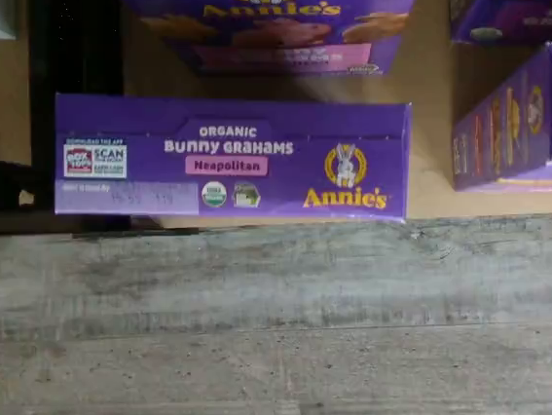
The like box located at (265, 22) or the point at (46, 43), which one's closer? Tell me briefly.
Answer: Should be the like box located at (265, 22).
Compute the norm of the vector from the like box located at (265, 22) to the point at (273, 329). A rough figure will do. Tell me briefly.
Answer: 28 centimeters or so.
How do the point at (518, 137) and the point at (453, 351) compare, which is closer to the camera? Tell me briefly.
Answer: The point at (518, 137).
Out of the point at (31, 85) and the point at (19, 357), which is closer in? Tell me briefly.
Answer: The point at (31, 85) sits closer.
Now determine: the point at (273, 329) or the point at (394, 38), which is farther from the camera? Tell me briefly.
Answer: The point at (273, 329) lies farther out.
